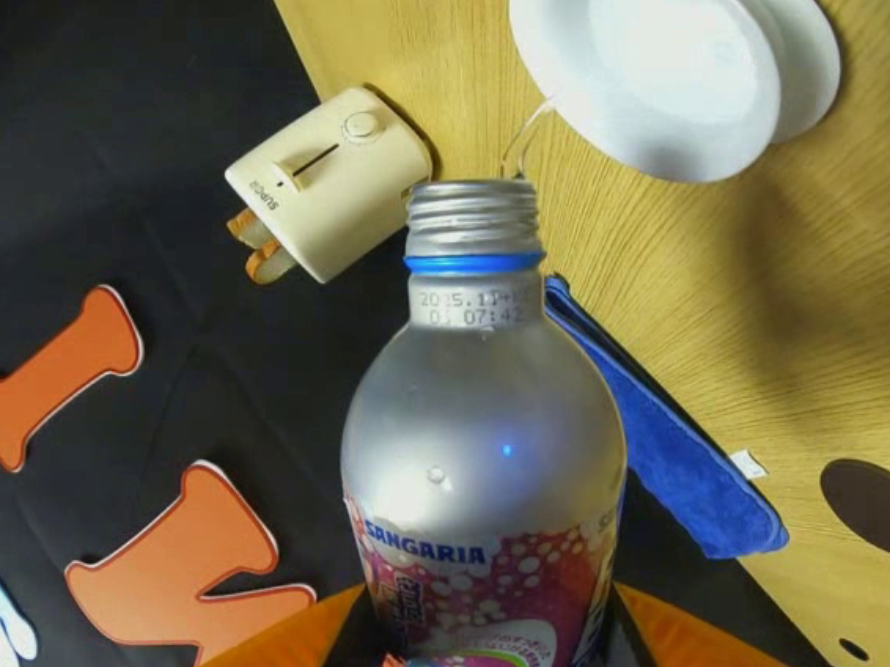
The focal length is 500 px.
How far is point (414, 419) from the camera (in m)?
0.09
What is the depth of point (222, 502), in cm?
47.9
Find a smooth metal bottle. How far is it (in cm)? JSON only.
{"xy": [485, 450], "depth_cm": 8.6}
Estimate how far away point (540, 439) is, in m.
0.09
